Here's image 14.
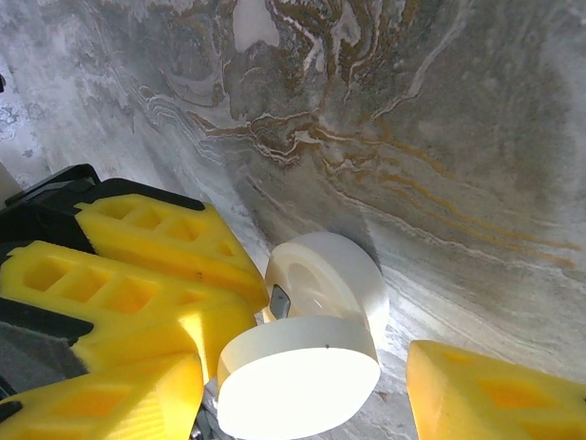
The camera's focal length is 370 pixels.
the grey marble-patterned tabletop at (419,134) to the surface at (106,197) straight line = 10 centimeters
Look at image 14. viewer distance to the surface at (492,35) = 6 centimeters
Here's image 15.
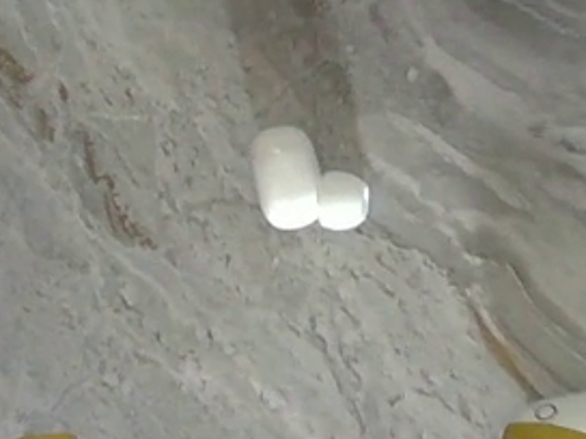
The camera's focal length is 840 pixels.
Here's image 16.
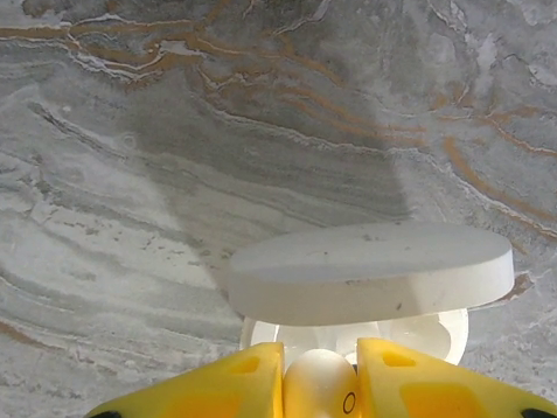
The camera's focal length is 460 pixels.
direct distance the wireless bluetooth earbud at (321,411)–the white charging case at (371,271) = 3 centimeters
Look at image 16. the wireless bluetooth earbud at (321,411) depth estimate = 9 centimeters
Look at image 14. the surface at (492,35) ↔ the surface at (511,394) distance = 7 centimeters
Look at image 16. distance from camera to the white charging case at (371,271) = 8 centimeters
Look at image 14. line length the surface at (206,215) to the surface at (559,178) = 10 centimeters
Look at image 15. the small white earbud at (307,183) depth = 17 centimeters
